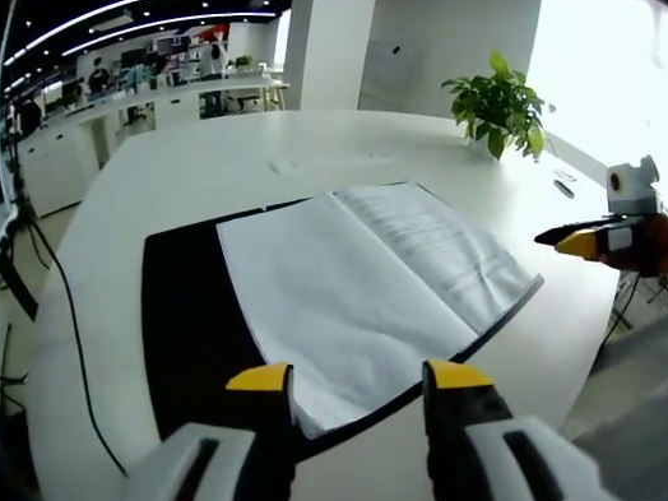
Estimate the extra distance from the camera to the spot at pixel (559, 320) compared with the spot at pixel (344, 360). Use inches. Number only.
1.5
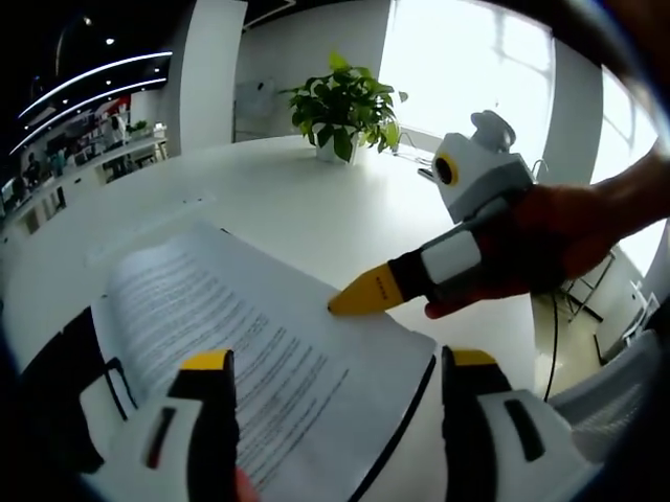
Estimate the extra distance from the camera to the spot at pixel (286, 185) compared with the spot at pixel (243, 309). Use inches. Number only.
10.8
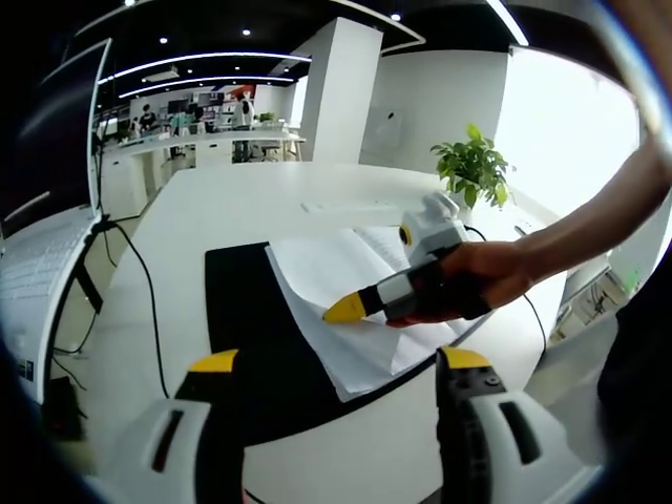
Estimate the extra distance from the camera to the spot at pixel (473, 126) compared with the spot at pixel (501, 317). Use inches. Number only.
17.3
